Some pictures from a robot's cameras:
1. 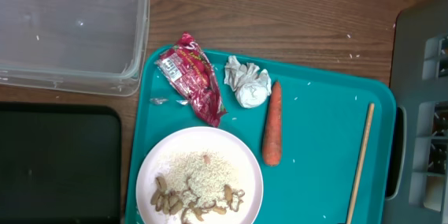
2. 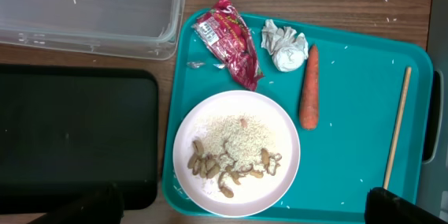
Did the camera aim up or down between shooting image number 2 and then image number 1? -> up
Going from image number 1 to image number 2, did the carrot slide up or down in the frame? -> up
